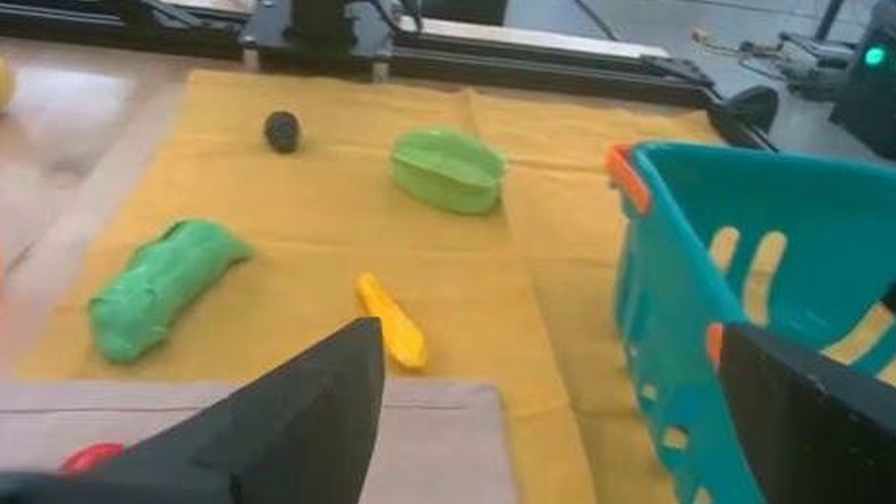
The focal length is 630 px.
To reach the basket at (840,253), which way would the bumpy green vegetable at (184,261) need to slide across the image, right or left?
right
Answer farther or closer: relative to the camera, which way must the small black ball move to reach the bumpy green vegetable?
closer
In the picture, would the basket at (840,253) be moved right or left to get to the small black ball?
left
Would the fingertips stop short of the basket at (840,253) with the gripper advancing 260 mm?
no
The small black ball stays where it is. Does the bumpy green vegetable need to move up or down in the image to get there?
up
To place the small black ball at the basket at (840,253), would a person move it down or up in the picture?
down
